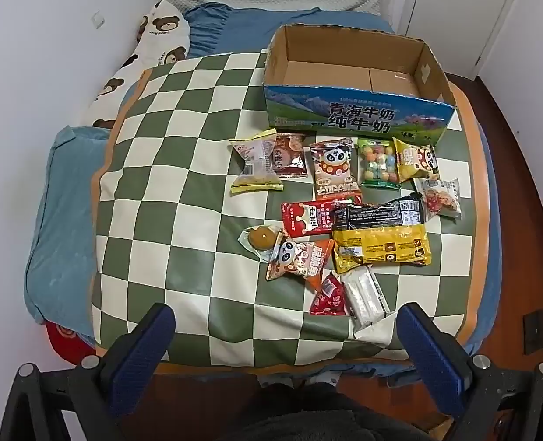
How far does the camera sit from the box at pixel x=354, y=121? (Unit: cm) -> 43.1 centimetres.
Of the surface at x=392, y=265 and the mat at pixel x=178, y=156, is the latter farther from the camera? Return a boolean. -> True
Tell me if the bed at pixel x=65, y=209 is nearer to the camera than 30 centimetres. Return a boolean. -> False
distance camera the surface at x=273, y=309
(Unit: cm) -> 40.5 centimetres.
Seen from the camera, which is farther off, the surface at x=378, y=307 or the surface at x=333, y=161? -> The surface at x=333, y=161.
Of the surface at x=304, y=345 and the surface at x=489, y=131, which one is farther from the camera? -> The surface at x=489, y=131.
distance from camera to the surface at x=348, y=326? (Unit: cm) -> 40.2 centimetres.
